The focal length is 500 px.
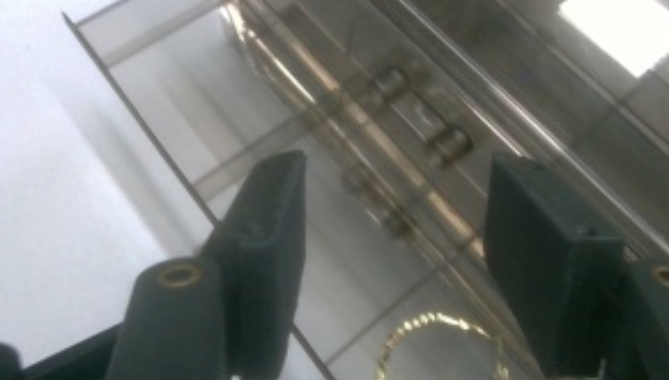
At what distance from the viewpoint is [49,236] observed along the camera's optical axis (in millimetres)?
210

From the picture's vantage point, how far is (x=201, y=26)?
25.6 cm

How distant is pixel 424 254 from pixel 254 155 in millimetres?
89

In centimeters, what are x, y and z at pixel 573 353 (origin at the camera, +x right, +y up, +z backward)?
(3.5, -2.4, -7.3)

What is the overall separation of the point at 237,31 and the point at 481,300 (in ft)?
0.543

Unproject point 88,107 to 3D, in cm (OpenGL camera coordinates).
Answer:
(-11.4, 3.9, -23.4)

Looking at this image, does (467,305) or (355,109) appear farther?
(467,305)

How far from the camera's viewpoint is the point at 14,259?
8.09 inches

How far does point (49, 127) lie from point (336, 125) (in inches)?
5.16

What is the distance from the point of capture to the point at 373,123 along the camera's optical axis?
18.1 centimetres

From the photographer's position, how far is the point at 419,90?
146 mm

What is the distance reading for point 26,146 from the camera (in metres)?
0.224

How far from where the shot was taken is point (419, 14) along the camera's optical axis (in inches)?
5.37

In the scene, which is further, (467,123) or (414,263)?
(414,263)

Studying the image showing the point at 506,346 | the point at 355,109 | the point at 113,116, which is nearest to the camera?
the point at 355,109

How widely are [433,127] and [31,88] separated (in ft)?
0.640

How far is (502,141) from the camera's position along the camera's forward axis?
0.132m

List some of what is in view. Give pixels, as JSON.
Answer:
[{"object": "gold chain", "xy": [442, 376]}]
